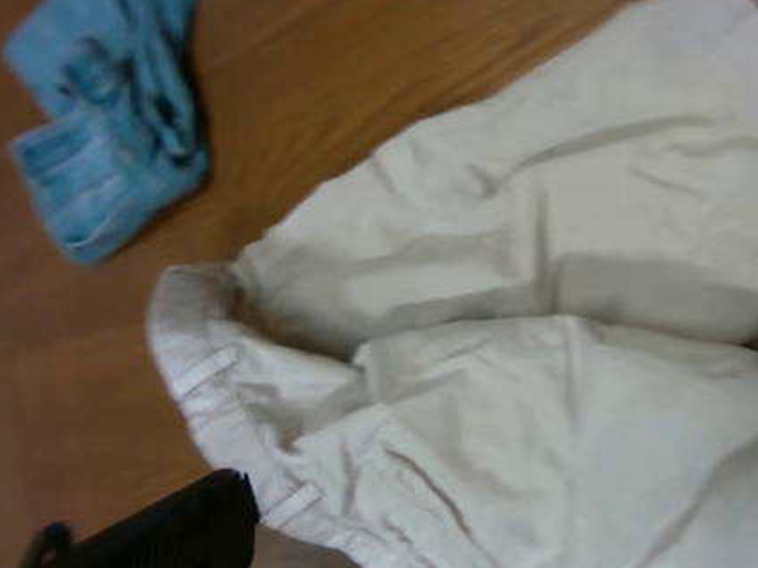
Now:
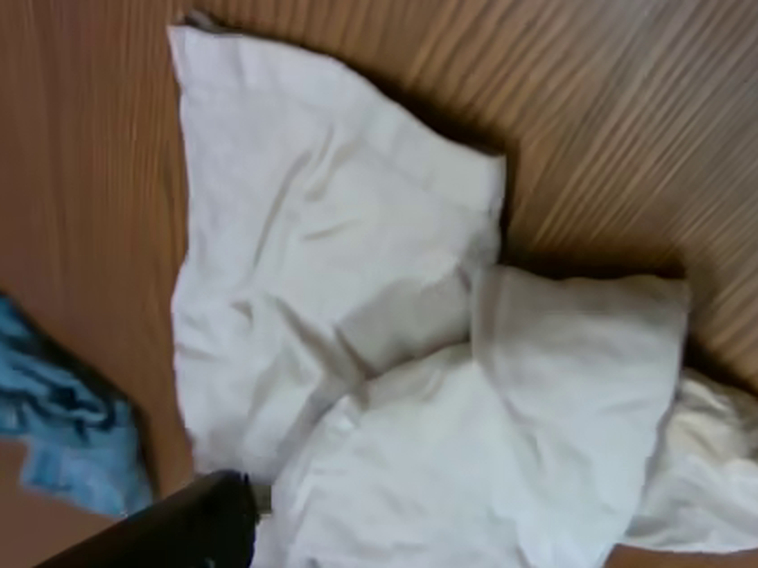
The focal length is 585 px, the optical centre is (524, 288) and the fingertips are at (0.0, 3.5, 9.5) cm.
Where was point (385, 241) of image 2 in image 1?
[720, 227]
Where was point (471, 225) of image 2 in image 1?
out of view
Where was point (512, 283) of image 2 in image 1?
out of view
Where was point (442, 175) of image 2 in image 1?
out of view
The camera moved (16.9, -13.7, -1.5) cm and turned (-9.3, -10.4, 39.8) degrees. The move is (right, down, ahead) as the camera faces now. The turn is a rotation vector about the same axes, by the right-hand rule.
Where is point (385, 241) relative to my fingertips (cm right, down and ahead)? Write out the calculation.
Match in image 1: (720, 227)
Lens distortion: small
Without the rotation = (720, 227) rotated by (9.3, 10.4, -39.8) degrees = (719, -38)
Parallax in x = 719 − 385 = 334 px
Pixels from centre = 719 − 524 = 195 px
Depth = (focal length × move right − pixels from centre × move ahead) ÷ parallax = (585 × 16.9 − 195 × (-1.5)) ÷ 334 = (9886.5 − (-292.5)) ÷ 334 = 10179 ÷ 334 = 30.5 cm
Right of the camera = (x − centre x) × depth ÷ focal length = (385 − 524) × 30.5 ÷ 585 = -7.2 cm
Down from the camera = (y − centre y) × depth ÷ focal length = (241 − 288) × 30.5 ÷ 585 = -2.5 cm
From the fingertips = (right, down, depth) − fingertips = (-7.2, -2.5, 30.5) − (0.0, 3.5, 9.5) = (-7.2, -6.0, 21.0) cm
Between the fingers? no
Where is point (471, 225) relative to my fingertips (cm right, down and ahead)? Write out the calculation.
Match in image 1: out of view, so can't triangulate
Estimated depth ≈ 26.9 cm
Right of the camera = (x − centre x) × depth ÷ focal length = (471 − 524) × 26.9 ÷ 585 = -2.4 cm
Down from the camera = (y − centre y) × depth ÷ focal length = (225 − 288) × 26.9 ÷ 585 = -2.9 cm
From the fingertips = (right, down, depth) − fingertips = (-2.4, -2.9, 26.9) − (0.0, 3.5, 9.5) = (-2.4, -6.4, 17.4) cm
Between the fingers? no
